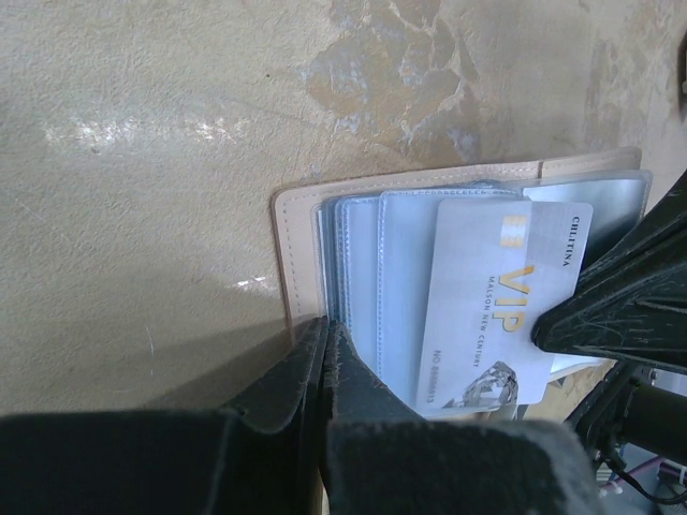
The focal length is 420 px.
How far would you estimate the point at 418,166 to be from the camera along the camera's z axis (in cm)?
17.5

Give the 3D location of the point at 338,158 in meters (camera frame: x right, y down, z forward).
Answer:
(-0.004, -0.036, 0.147)

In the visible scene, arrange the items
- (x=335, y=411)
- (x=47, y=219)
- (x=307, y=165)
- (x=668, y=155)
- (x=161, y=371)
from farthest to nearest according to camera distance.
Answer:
(x=668, y=155), (x=307, y=165), (x=161, y=371), (x=47, y=219), (x=335, y=411)

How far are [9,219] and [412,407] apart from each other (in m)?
0.145

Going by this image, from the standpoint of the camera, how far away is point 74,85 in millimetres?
94

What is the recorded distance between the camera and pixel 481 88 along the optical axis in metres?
0.195

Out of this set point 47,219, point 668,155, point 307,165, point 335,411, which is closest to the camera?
point 335,411

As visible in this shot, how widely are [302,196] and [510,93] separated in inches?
5.46

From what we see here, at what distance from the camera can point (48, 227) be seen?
0.095 metres

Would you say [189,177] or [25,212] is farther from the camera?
[189,177]

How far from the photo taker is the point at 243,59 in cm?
11.9

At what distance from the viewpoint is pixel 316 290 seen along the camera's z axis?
0.145 m

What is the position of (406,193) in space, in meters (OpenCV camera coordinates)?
(0.019, -0.023, 0.143)

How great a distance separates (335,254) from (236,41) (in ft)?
0.234

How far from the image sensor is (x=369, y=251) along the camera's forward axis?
0.145 metres

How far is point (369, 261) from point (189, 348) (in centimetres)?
6.4

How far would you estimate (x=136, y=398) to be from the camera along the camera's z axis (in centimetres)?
11.5

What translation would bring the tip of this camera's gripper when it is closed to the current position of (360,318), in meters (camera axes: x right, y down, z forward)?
(0.012, -0.004, 0.003)

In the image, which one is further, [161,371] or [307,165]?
[307,165]

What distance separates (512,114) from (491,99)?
2.3 cm

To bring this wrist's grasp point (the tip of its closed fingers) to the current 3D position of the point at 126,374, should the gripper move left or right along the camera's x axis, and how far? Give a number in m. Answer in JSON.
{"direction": "left", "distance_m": 0.052}

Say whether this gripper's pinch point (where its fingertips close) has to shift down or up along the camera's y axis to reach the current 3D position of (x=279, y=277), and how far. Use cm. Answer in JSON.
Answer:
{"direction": "up", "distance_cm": 1.9}

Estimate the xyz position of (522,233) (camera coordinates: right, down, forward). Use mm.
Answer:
(59, -10, 144)

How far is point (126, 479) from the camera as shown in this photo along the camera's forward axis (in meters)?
0.029

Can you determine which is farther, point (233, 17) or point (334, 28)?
point (334, 28)

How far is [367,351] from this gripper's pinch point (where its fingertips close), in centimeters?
1.9

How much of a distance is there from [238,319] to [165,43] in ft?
0.260
